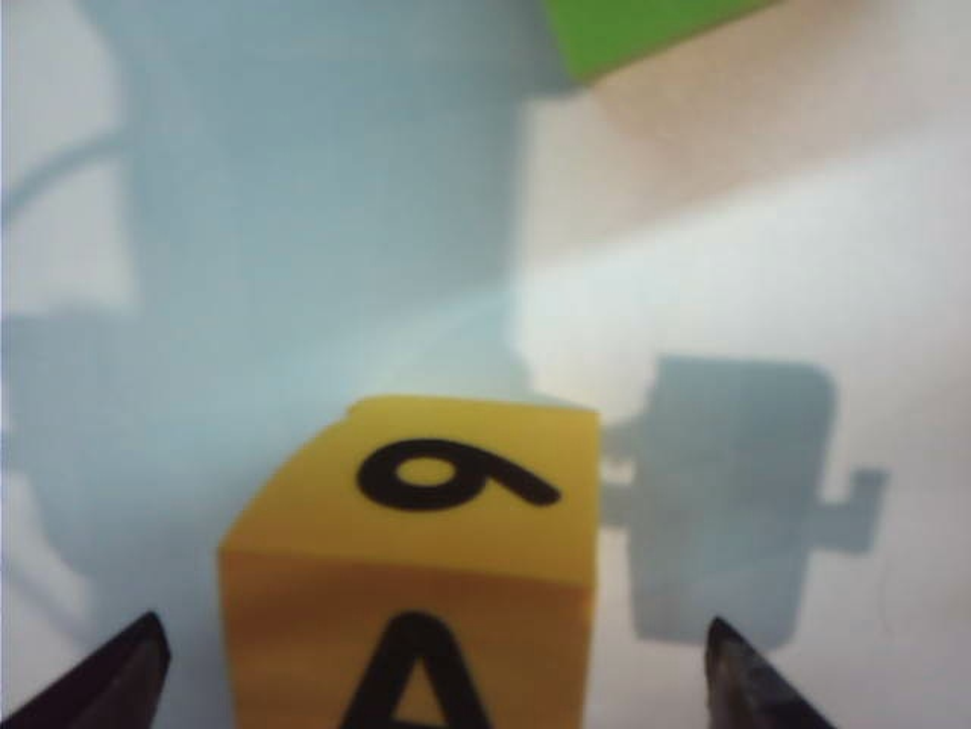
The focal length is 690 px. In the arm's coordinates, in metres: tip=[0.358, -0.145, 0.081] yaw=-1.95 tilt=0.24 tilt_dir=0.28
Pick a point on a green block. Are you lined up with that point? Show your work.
Green block: at (637, 31)
Where the gripper would land: (431, 642)
Error right in the image ≈ 0.022 m
Error up in the image ≈ 0.075 m
Image right, in the arm's axes = (cos(yaw), sin(yaw)) = (cos(-1.95), sin(-1.95)) = (-0.370, -0.929)
Image up, in the arm's axes = (-sin(yaw), cos(yaw)) = (0.929, -0.370)
Move = error right · image right + error up · image up = 0.022 · (-0.370, -0.929) + 0.075 · (0.929, -0.370) = (0.062, -0.048) m
Target = tip + move = (0.358, -0.145) + (0.062, -0.048) = (0.420, -0.193) m
Length of the move = √(0.062² + (-0.048)²) = 0.078 m
Lined up (within 0.02 m)? 0.078 ≥ 0.02, so no
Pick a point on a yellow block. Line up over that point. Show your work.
Yellow block: at (411, 564)
Where the gripper would land: (431, 642)
Error right in the image ≈ -0.001 m
Error up in the image ≈ 0.016 m
Image right, in the arm's axes = (cos(yaw), sin(yaw)) = (cos(-1.95), sin(-1.95)) = (-0.370, -0.929)
Image up, in the arm's axes = (-sin(yaw), cos(yaw)) = (0.929, -0.370)
Move = error right · image right + error up · image up = -0.001 · (-0.370, -0.929) + 0.016 · (0.929, -0.370) = (0.015, -0.005) m
Target = tip + move = (0.358, -0.145) + (0.015, -0.005) = (0.373, -0.150) m
Length of the move = √(0.015² + (-0.005)²) = 0.016 m
Lined up before moving (within 0.02 m)? 0.016 < 0.02, so yes
